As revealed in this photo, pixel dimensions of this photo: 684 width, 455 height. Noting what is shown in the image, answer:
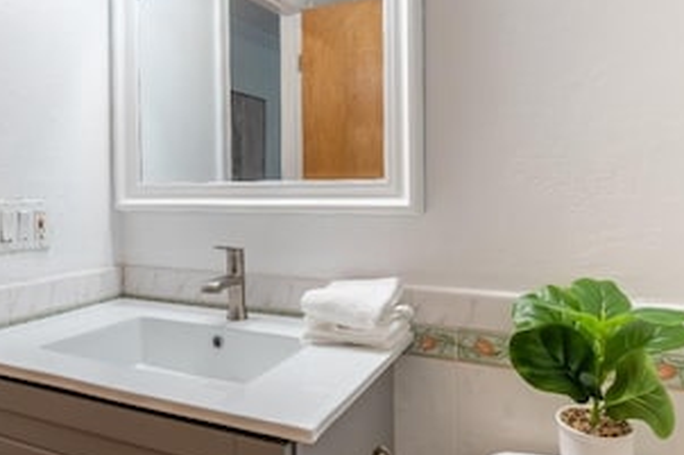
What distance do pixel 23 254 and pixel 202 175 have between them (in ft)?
1.56

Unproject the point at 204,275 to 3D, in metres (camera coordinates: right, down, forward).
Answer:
(-0.37, 0.12, 1.46)

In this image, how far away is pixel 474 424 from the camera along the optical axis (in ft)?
4.02

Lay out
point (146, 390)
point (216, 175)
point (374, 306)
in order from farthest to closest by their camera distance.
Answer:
point (216, 175) > point (374, 306) > point (146, 390)

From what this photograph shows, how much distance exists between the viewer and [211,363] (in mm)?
1294

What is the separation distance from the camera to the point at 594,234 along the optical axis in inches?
45.3

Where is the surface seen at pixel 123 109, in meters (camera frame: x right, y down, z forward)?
(-0.61, -0.33, 1.46)

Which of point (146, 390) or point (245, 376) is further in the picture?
point (245, 376)

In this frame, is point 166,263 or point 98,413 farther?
point 166,263

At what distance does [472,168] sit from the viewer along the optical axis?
121 centimetres

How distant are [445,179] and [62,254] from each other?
3.07ft

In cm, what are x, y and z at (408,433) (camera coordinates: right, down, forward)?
(12, 43, 127)

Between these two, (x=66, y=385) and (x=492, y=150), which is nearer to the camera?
(x=66, y=385)

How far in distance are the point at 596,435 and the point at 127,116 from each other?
1.25 metres

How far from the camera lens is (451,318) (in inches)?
48.5

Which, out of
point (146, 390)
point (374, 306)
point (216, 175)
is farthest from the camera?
point (216, 175)

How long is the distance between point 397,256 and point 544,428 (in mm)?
418

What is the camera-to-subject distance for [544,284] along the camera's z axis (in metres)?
1.18

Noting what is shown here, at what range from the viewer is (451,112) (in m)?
1.22

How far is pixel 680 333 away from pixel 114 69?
1369 millimetres

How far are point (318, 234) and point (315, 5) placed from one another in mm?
530

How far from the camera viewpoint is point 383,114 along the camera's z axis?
49.1 inches

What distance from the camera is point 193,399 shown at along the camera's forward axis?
83cm
